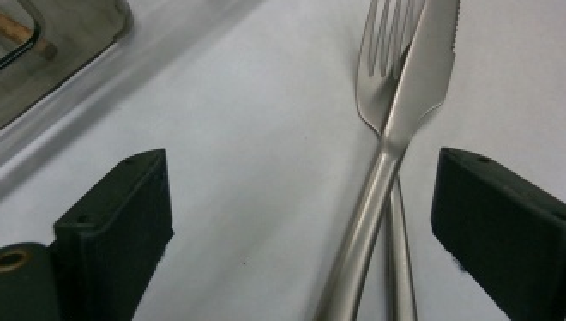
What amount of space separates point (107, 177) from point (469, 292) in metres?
0.147

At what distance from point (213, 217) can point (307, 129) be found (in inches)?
2.16

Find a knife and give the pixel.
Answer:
[424, 67]

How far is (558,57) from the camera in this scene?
18.9 centimetres

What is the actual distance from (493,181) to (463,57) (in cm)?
12.5

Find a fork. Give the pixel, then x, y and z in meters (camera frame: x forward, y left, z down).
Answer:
[385,84], at (0.169, -0.046, -0.034)

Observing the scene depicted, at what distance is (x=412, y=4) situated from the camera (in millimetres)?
186

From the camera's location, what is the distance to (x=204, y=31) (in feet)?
0.551

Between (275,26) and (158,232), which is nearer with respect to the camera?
(158,232)

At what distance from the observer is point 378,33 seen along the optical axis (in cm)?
17.8

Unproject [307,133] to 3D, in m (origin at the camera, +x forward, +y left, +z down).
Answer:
(0.163, -0.011, -0.012)

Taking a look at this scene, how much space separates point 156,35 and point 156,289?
4.26 inches

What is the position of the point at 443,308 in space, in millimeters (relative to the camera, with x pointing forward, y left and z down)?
(154, -64, 59)

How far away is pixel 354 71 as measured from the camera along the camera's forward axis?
17.3cm

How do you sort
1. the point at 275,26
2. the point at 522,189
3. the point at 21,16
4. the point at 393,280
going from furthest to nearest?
the point at 275,26
the point at 393,280
the point at 21,16
the point at 522,189

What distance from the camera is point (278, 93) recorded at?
16.6 centimetres

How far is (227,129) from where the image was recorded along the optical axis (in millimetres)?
159

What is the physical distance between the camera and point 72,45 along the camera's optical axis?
0.140 meters

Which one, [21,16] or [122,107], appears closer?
[21,16]
